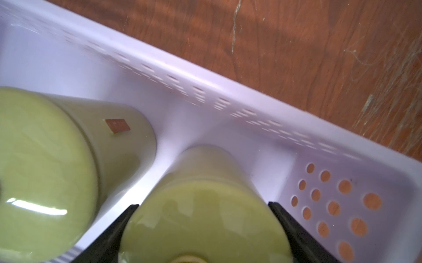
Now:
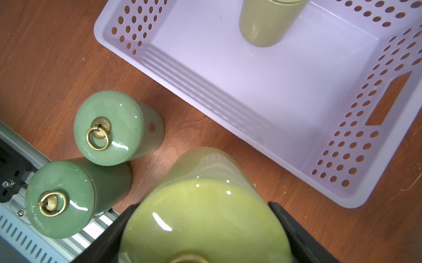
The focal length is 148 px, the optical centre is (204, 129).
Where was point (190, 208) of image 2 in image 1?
moved
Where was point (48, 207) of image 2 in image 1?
out of view
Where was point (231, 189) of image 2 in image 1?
moved
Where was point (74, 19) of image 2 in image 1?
out of view
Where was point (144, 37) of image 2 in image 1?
out of view
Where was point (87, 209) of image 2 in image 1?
moved
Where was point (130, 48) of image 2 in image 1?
out of view
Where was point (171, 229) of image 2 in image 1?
moved
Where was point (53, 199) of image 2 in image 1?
out of view
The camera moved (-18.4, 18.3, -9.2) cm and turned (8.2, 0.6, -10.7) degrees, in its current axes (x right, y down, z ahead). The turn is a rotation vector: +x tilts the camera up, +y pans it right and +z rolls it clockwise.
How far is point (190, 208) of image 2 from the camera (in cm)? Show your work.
Match in image 1: it moved, so can't triangulate
Depth ~ 5.8 cm
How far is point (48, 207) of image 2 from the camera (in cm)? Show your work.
Match in image 1: out of view, so can't triangulate
Depth ~ 14.7 cm
